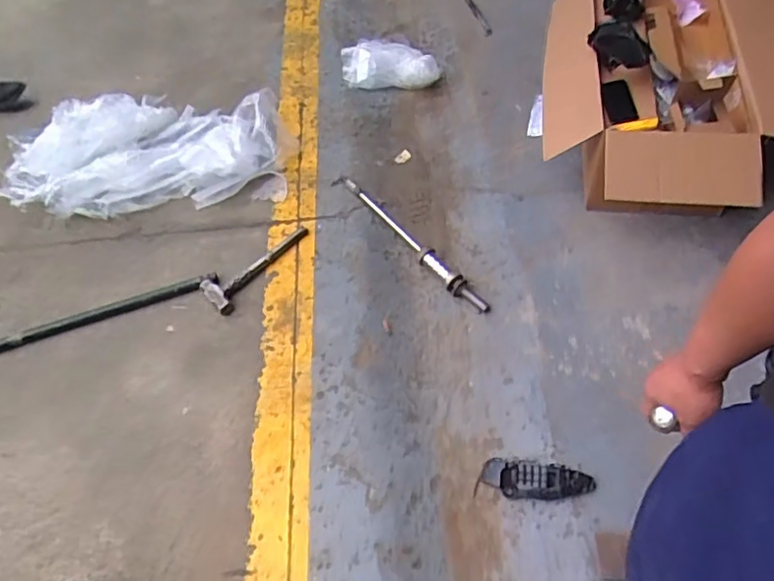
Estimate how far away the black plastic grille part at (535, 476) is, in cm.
133.2
